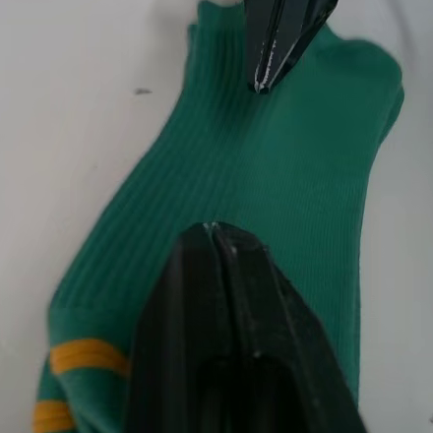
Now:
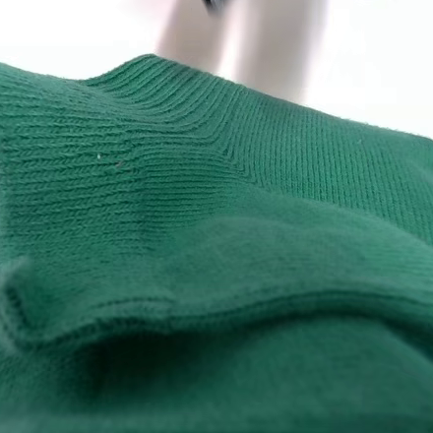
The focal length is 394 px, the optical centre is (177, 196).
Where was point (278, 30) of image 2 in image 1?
hidden
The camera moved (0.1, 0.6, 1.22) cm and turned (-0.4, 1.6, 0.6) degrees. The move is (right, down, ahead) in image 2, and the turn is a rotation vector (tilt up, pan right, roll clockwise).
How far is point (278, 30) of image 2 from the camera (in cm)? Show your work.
Same point in image 1: hidden, so can't triangulate
Depth by eye ≈ 17.4 cm
